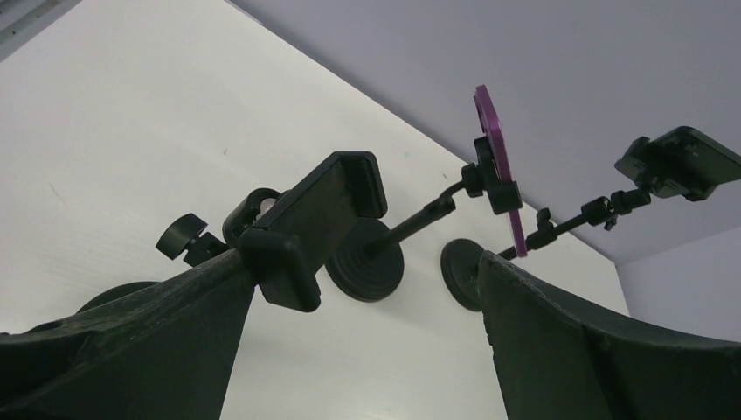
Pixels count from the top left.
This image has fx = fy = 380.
Is the purple phone lost if only the left half of the frame is kept?
1: no 2: yes
2
Gust hitting the purple phone on its centre-facing side: would it move right or left in the photo?
1: right 2: left
1
